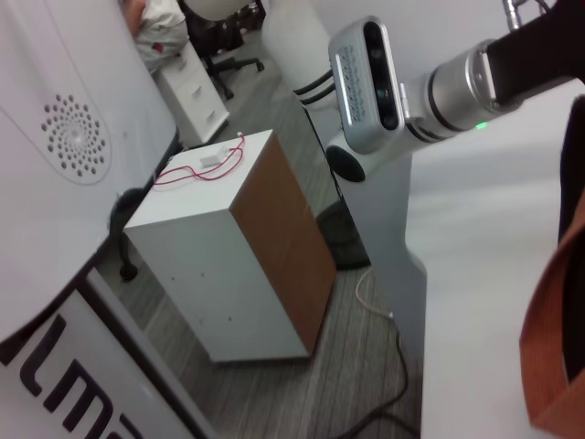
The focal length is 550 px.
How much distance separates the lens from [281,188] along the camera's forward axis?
139.6cm

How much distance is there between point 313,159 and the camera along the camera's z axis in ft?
7.326

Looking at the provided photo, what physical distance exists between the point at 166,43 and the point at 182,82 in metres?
0.245

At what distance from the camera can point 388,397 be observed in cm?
123.4

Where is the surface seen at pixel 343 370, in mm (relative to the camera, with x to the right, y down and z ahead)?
(108, 365, 1353)

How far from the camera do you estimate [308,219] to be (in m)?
1.534

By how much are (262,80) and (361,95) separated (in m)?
3.121

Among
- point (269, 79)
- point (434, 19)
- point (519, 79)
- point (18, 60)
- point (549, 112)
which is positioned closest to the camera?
point (519, 79)

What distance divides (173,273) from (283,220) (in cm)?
29.7

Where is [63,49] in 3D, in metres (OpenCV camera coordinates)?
(-0.203, -0.148, 0.482)

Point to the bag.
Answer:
(577, 175)

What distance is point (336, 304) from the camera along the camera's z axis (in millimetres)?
1557

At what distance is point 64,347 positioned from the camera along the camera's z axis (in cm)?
51.2

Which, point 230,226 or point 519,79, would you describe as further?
point 230,226

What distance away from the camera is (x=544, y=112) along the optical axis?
676 millimetres

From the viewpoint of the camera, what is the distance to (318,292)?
1.513 meters

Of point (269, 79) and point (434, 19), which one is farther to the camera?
point (269, 79)

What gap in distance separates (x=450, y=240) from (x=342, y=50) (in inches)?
9.51

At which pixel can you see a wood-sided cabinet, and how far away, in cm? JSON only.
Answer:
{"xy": [248, 248], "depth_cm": 120.0}
